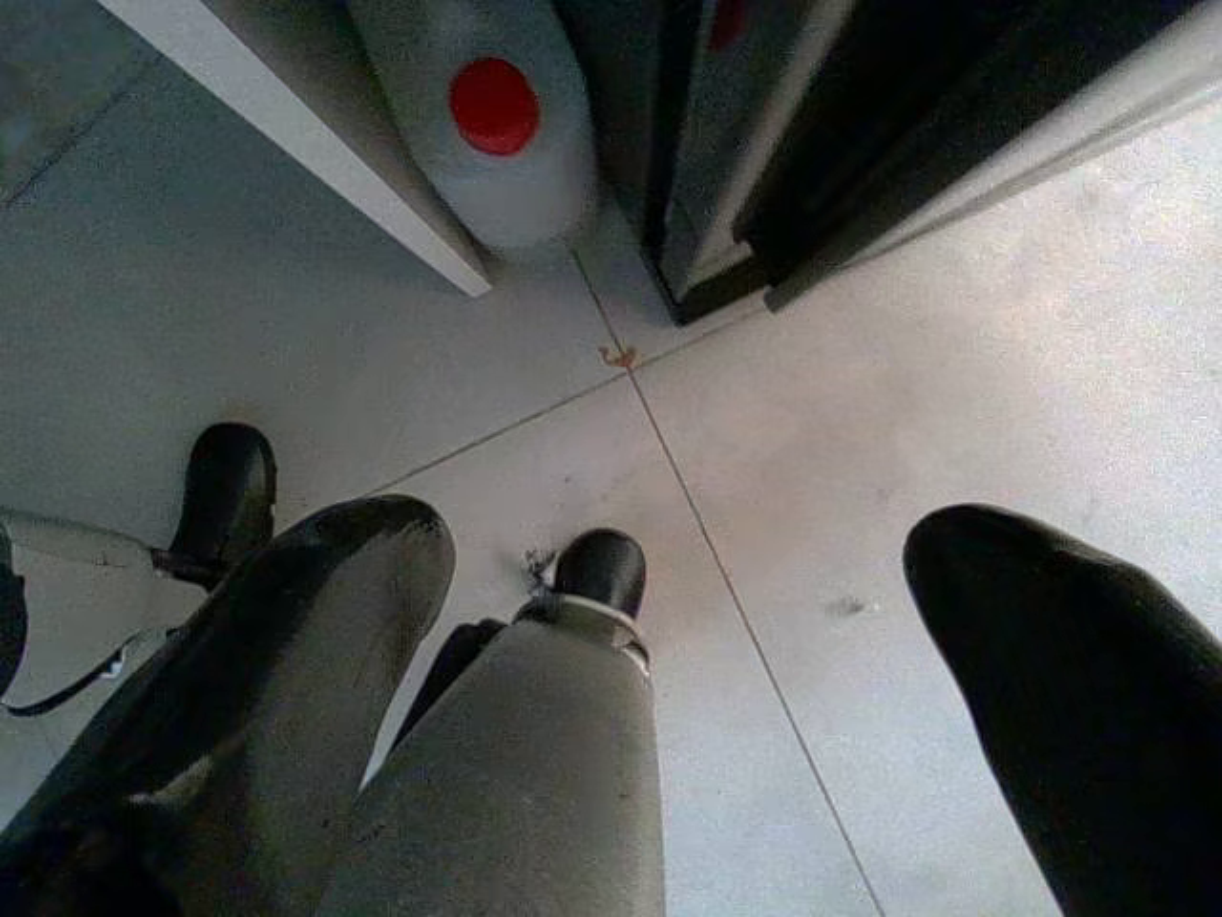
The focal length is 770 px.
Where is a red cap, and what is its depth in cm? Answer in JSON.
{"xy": [493, 104], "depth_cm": 38.9}
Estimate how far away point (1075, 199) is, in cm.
59.9
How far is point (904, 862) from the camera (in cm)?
63.5
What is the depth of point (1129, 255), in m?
0.602
